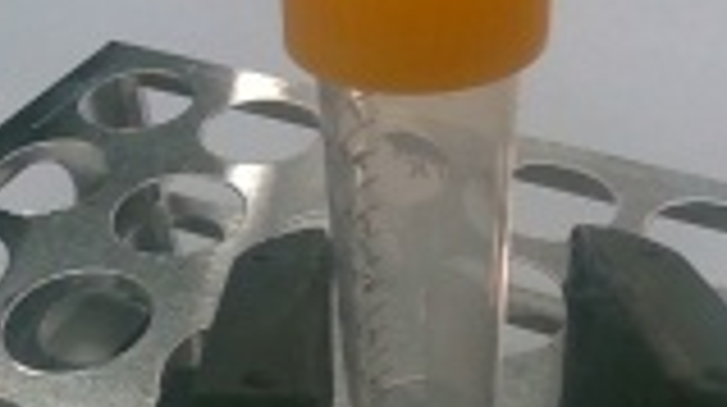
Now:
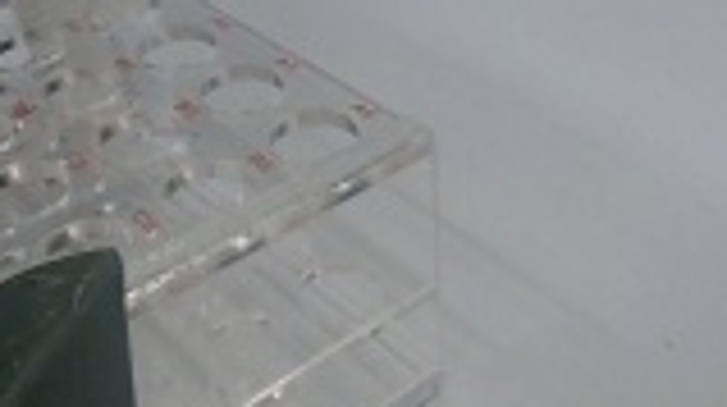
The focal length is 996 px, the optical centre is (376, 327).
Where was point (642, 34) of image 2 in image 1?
out of view
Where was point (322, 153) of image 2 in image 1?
out of view
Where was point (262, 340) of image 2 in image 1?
out of view
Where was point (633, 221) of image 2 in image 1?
out of view
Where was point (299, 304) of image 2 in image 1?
out of view
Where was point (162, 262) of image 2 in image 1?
out of view
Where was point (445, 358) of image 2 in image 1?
out of view
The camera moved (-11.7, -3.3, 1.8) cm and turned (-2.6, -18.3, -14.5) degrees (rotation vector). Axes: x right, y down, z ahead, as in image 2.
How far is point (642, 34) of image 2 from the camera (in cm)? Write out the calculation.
In image 1: out of view, so can't triangulate
Estimated depth ~ 33.7 cm
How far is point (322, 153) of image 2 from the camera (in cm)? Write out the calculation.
In image 1: out of view, so can't triangulate
Estimated depth ~ 18.2 cm
